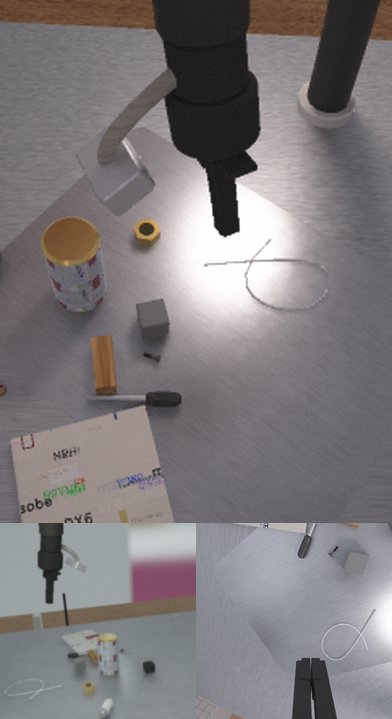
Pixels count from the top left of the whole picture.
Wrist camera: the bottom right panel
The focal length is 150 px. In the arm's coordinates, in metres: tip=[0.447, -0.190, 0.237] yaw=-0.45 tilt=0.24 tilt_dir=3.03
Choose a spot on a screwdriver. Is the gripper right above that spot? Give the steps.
Screwdriver: at (306, 543)
Where the gripper would land: (331, 592)
Gap right in the image: about -0.052 m
Gap up in the image: about 0.094 m
Image right, in the arm's axes = (cos(yaw), sin(yaw)) = (cos(-0.45), sin(-0.45)) = (0.900, -0.435)
Image up, in the arm's axes = (-sin(yaw), cos(yaw)) = (0.435, 0.900)
Move = gap right * image right + gap up * image up = -0.052 * (0.900, -0.435) + 0.094 * (0.435, 0.900) = (-0.006, 0.107) m
New position = tip + move = (0.447, -0.190) + (-0.006, 0.107) = (0.441, -0.083) m
Distance to move = sqrt((-0.006)^2 + 0.107^2) = 0.107 m
Lined up (within 0.02 m)? 0.107 >= 0.02, so no
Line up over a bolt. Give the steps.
Bolt: at (332, 551)
Where the gripper would land: (331, 592)
Gap right in the image: about -0.003 m
Gap up in the image: about 0.079 m
Image right, in the arm's axes = (cos(yaw), sin(yaw)) = (cos(-0.45), sin(-0.45)) = (0.900, -0.435)
Image up, in the arm's axes = (-sin(yaw), cos(yaw)) = (0.435, 0.900)
Move = gap right * image right + gap up * image up = -0.003 * (0.900, -0.435) + 0.079 * (0.435, 0.900) = (0.032, 0.072) m
New position = tip + move = (0.447, -0.190) + (0.032, 0.072) = (0.479, -0.118) m
Distance to move = sqrt(0.032^2 + 0.072^2) = 0.079 m
Already lined up (within 0.02 m)? 0.079 >= 0.02, so no
